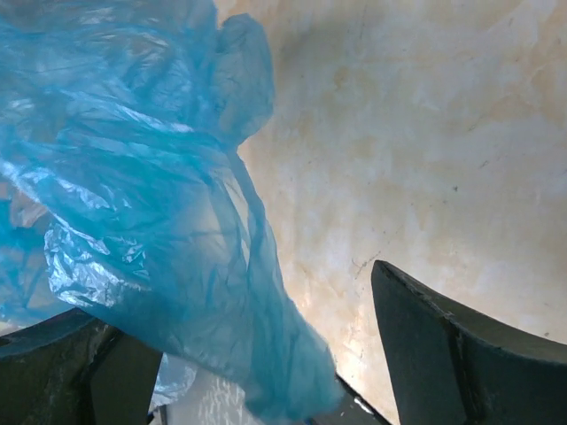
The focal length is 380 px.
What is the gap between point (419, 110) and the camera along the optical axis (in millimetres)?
195

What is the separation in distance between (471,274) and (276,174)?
0.596ft

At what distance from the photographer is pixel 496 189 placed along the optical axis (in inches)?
6.52

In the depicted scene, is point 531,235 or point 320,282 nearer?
point 531,235

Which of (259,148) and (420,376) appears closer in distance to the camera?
(420,376)

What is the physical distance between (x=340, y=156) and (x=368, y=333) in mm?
117

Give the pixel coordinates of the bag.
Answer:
[113, 204]

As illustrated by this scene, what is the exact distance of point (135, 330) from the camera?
10.0 cm

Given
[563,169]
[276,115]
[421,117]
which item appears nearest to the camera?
[563,169]

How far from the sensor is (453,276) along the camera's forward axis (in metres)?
0.190

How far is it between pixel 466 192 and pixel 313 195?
0.403ft

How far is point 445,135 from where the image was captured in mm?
184

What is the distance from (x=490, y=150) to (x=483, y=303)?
0.071 metres

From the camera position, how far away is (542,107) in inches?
5.76

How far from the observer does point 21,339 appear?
0.246 ft

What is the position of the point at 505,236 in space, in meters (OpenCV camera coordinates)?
(0.097, 0.011, 0.165)

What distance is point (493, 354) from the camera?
6.7cm

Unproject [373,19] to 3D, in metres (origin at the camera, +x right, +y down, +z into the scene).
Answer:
(0.050, -0.108, 0.214)
